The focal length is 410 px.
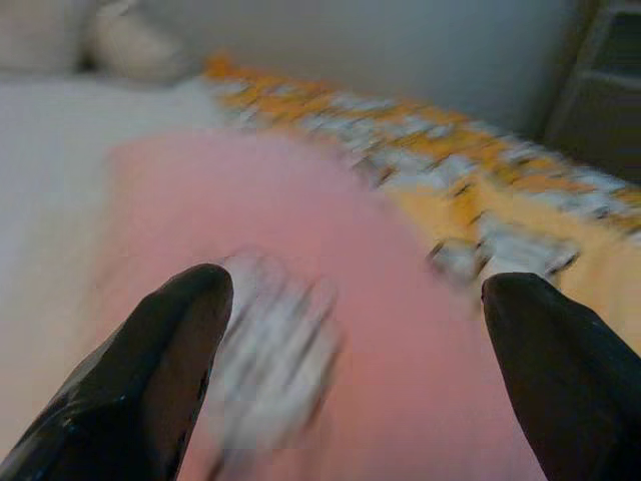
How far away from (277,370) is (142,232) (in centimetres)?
11.7

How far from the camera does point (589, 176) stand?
89.5 cm

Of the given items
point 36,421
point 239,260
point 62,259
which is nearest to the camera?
point 36,421

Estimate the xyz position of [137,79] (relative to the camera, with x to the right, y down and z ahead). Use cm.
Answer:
(-45.6, -39.2, 98.9)

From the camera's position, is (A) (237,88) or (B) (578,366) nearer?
(B) (578,366)

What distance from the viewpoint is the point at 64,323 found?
317 mm

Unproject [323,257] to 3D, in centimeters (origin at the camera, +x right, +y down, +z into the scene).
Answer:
(-0.1, 1.0, 23.9)

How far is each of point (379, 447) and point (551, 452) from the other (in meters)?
0.116

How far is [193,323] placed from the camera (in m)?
0.079

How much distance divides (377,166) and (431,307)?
1.663 feet

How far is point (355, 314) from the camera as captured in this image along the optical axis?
21.4cm

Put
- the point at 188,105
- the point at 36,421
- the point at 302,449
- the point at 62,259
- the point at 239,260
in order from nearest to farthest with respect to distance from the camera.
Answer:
the point at 36,421 → the point at 302,449 → the point at 239,260 → the point at 62,259 → the point at 188,105

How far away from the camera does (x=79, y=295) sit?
1.132 feet

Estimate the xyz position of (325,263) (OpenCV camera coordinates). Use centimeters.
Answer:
(0.0, 1.3, 23.6)

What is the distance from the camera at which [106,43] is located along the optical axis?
95.5 cm

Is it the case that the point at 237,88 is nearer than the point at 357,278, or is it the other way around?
the point at 357,278

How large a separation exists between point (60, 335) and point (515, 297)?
12.96 inches

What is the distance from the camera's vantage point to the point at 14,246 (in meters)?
0.390

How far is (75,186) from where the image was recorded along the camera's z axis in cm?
51.0

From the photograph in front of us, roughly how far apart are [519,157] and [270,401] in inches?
36.60

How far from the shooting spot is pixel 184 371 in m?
0.074

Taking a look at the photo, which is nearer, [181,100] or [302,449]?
[302,449]

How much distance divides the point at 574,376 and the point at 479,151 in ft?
3.072
